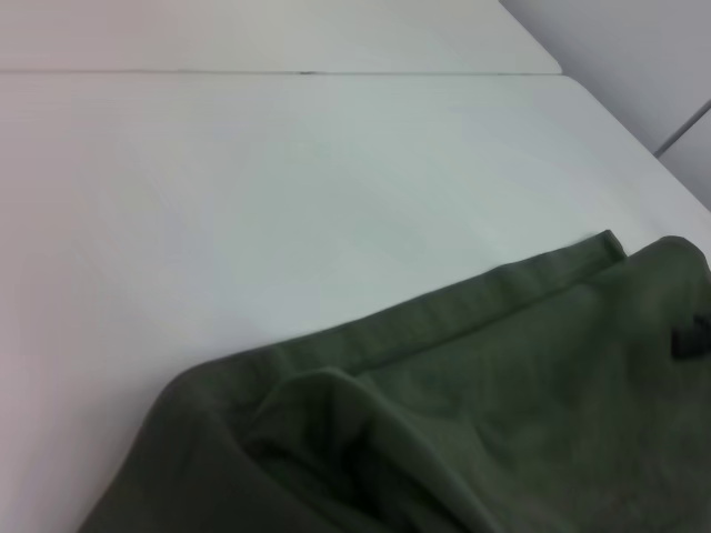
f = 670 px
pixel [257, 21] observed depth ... 515mm
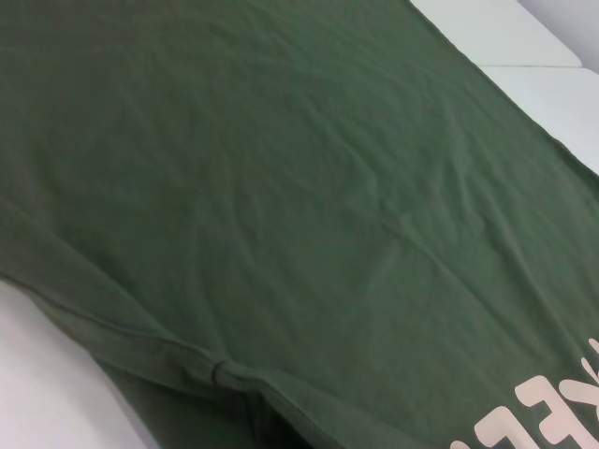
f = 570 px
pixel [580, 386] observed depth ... 316mm
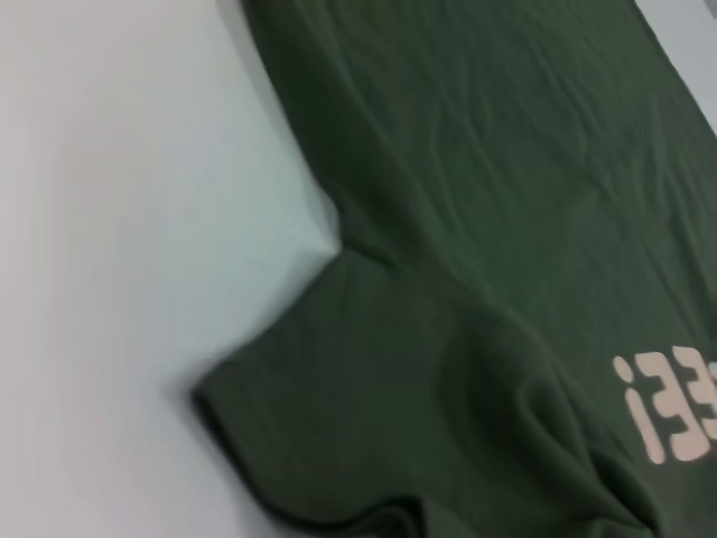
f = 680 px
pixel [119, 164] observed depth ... 205mm
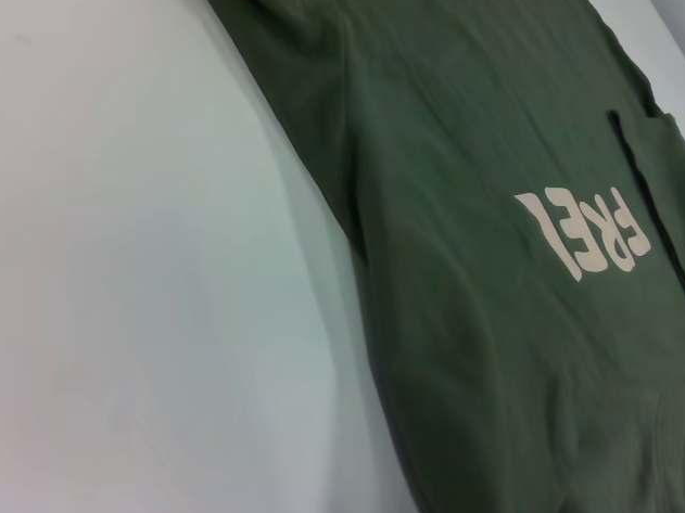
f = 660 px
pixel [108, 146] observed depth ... 190mm
